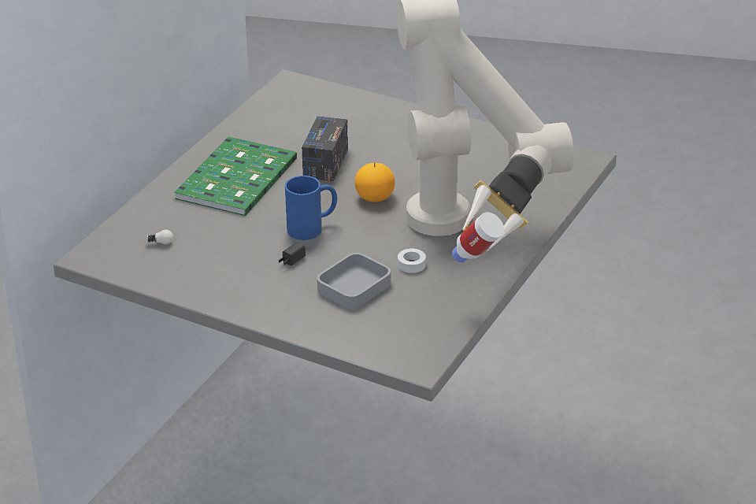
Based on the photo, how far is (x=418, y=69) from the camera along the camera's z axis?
10.492 feet

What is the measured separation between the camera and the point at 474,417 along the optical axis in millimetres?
4018

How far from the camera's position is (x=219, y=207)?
338.6 cm

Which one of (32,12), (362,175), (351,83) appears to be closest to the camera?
(32,12)

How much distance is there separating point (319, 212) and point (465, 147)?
31.0cm

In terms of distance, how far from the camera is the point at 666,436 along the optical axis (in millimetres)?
3957

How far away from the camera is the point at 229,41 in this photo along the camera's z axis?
12.491 feet

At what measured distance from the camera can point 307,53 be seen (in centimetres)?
548.8

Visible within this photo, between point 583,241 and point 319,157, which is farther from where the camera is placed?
point 583,241

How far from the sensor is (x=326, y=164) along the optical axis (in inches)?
135.73

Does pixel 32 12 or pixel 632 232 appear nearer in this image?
pixel 32 12

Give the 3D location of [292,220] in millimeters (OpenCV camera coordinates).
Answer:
(-164, -61, 3279)

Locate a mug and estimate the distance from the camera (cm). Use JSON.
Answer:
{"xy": [305, 206], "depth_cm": 325.4}

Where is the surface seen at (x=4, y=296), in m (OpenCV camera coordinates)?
(-0.967, 0.115, 4.428)

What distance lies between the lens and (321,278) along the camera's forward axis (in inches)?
124.50

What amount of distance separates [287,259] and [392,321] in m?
0.261

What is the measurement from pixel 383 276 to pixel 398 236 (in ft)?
0.572

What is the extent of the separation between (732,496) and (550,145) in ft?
3.478
